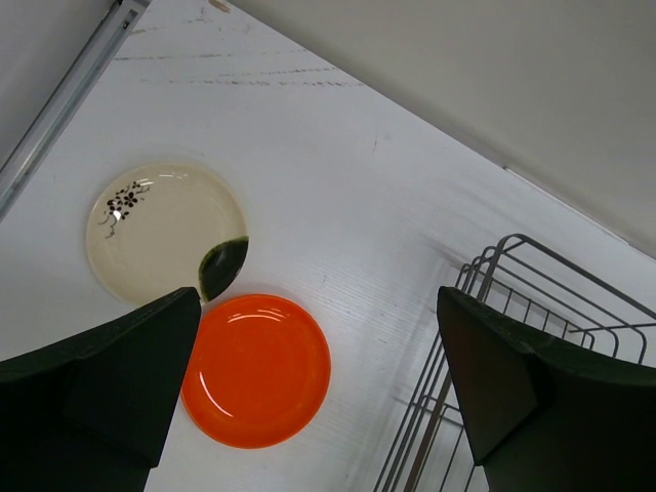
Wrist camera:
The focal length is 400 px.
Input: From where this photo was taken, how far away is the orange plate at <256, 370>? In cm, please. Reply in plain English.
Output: The orange plate at <256, 370> appears at a camera distance of 41.0 cm.
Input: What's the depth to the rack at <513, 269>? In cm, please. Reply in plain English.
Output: Relative to the camera, the rack at <513, 269> sits at a depth of 51.5 cm.
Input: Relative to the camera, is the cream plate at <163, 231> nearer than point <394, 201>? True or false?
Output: True.
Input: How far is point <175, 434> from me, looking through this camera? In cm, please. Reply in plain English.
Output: The z-distance from the camera to point <175, 434> is 38.8 cm.
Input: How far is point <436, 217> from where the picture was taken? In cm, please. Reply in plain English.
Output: Point <436, 217> sits 49.5 cm from the camera.
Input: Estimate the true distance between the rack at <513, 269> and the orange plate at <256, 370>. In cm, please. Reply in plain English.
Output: The rack at <513, 269> and the orange plate at <256, 370> are 34.3 cm apart.
